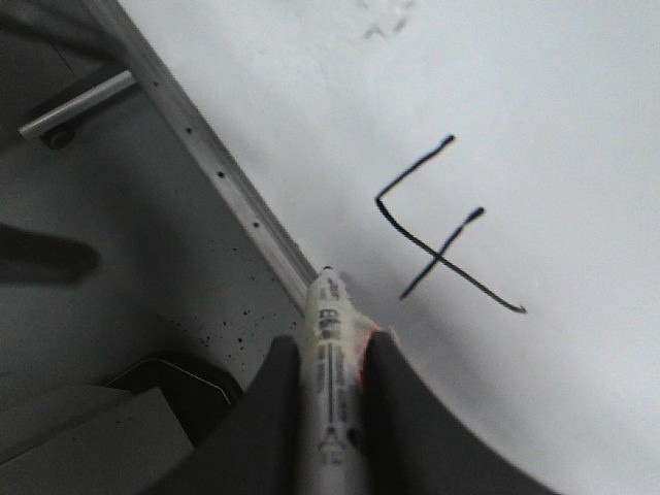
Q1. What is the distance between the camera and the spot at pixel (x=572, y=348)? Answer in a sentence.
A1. The camera sees the spot at pixel (x=572, y=348) at a depth of 17.9 centimetres.

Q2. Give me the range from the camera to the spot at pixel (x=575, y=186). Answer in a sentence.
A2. The distance between the camera and the spot at pixel (x=575, y=186) comes out to 16.9 centimetres.

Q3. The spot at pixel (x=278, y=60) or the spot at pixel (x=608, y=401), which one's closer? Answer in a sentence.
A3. Of the spot at pixel (x=608, y=401) and the spot at pixel (x=278, y=60), nearest the camera position is the spot at pixel (x=608, y=401).

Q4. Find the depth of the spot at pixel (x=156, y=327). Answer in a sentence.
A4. The camera is separated from the spot at pixel (x=156, y=327) by 105.9 centimetres.

